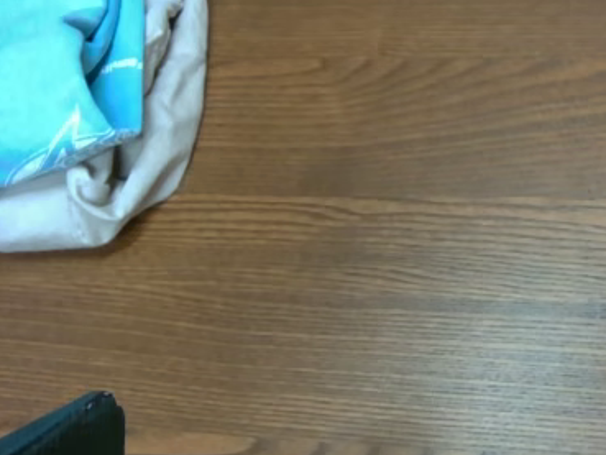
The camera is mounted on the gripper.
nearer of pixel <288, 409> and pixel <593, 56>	Pixel <288, 409>.
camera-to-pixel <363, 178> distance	14.9 in.
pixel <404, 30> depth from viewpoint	16.6 in.
